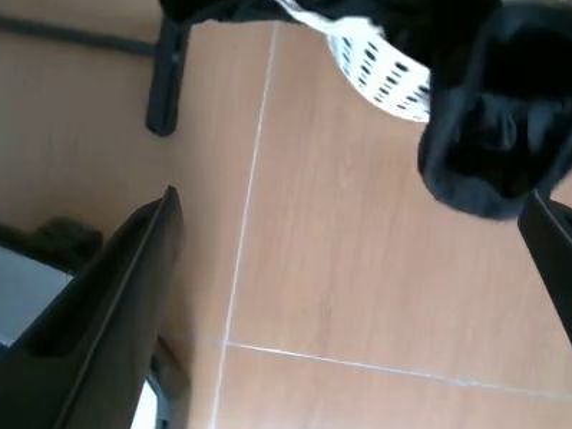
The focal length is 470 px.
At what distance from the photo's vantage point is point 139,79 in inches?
29.19

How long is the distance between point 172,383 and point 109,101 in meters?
0.438

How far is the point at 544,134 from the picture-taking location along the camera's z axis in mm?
401

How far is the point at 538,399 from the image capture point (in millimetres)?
724

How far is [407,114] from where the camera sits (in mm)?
637

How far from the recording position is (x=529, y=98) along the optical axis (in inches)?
15.14

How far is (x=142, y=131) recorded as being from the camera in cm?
74.4

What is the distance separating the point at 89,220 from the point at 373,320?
0.473 m

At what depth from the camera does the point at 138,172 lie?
29.38 inches

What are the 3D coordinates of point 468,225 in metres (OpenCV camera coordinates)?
(0.288, 0.018, 0.725)

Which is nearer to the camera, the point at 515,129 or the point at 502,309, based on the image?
the point at 515,129

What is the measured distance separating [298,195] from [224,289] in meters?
0.188

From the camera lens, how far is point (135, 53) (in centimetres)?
73.1

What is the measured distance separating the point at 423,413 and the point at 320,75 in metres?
0.563

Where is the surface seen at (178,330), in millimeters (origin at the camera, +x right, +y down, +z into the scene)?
(-170, 184, 749)

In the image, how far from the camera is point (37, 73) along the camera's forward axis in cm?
75.0

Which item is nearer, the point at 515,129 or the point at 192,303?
the point at 515,129

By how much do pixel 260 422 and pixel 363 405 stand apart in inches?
6.62

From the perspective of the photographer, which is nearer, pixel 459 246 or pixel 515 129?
pixel 515 129

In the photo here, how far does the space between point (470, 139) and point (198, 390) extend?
569 mm

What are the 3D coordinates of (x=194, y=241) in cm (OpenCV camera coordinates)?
(-14.4, 4.3, 74.7)
